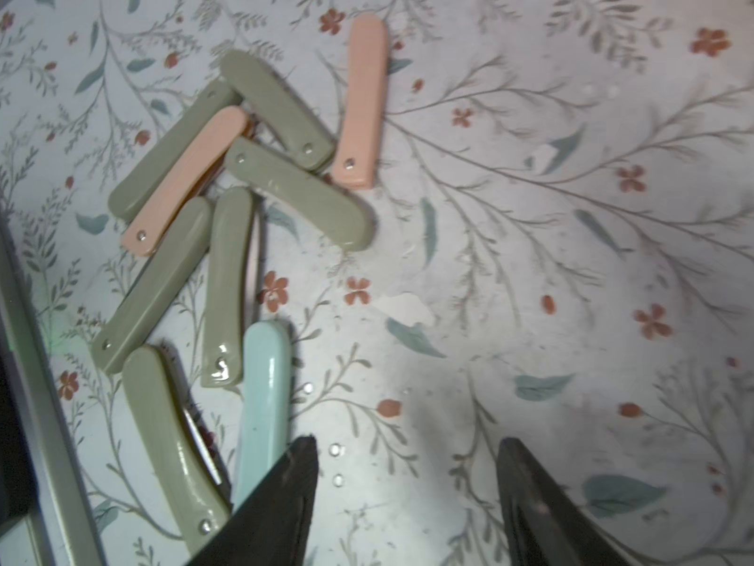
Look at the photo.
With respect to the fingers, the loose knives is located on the left.
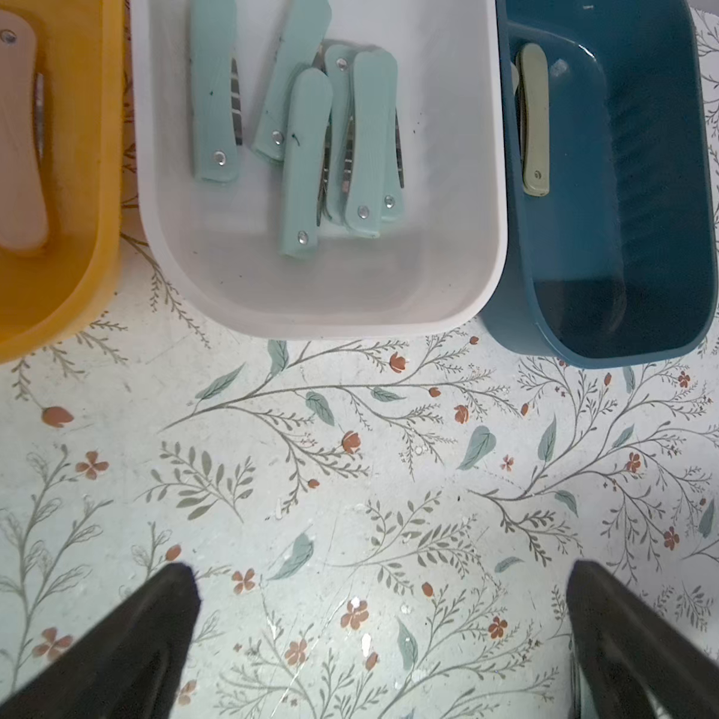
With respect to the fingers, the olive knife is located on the right.
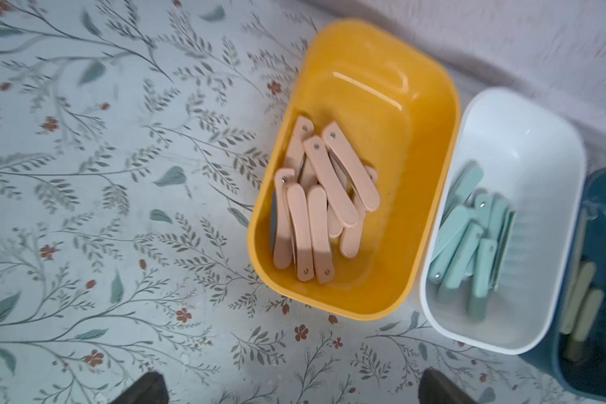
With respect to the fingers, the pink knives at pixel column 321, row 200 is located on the right.
